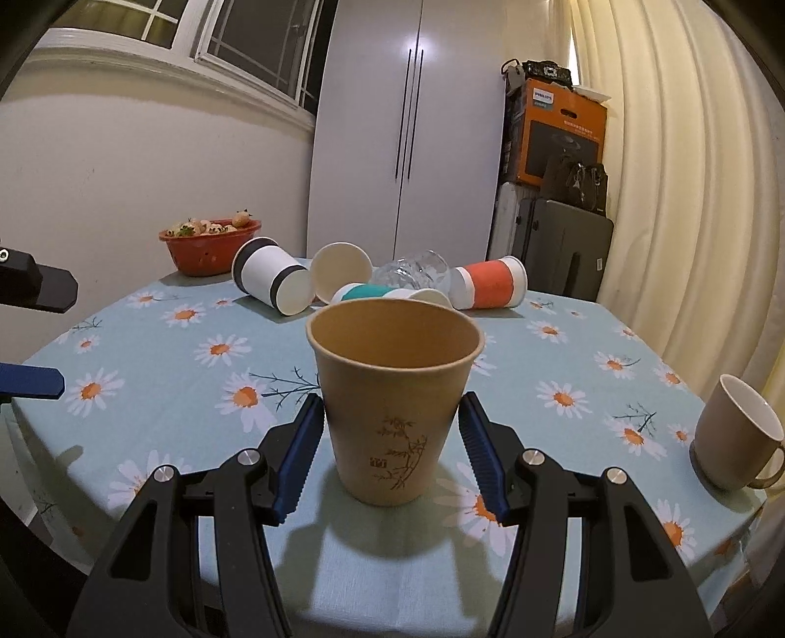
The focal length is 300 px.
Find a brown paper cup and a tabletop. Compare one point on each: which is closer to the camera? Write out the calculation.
Brown paper cup: pixel (395, 402), depth ~ 9.3 cm
Tabletop: pixel (171, 354), depth ~ 22.3 cm
Compare the depths: 9.3 < 22.3
Closer: brown paper cup
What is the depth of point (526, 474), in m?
0.070
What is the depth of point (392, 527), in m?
0.121
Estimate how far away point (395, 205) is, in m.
1.515
